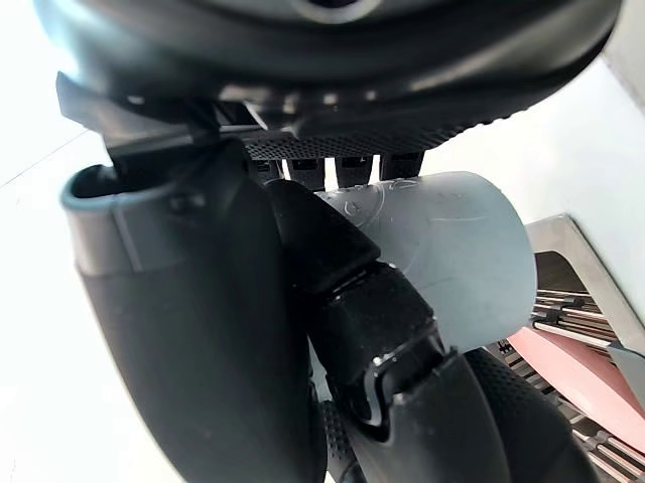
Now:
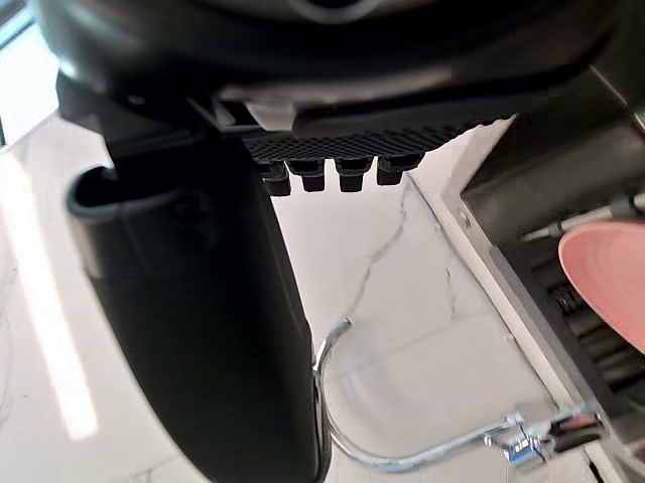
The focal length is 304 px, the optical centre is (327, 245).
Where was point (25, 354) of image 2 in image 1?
[41, 392]
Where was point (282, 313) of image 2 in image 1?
on the gripper
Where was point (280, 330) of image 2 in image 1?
on the gripper
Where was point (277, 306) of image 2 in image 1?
on the gripper
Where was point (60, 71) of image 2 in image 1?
on the gripper
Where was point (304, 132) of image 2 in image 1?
on the gripper
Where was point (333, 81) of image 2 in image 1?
on the gripper
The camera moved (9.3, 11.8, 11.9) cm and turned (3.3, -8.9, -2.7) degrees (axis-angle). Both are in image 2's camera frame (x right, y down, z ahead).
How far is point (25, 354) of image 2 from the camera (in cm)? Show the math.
Match in image 1: (41, 392)
Lens distortion: small
Without the rotation = (41, 392) rotated by (-3.3, 8.9, 2.7) degrees = (107, 383)
Disparity in x = 107 − 25 = 82 px
Pixels from centre = 107 − 327 = -220 px
Depth = (focal length × move right − pixels from centre × move ahead) / disparity = (304 × 9.3 − (-220) × 11.9) / 82 = (2827.2 − (-2618)) / 82 = 5445.2 / 82 = 66.4 cm
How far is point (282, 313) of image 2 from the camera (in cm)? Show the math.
Match in image 1: it moves with the camera, so can't triangulate
Depth ≈ 6.2 cm
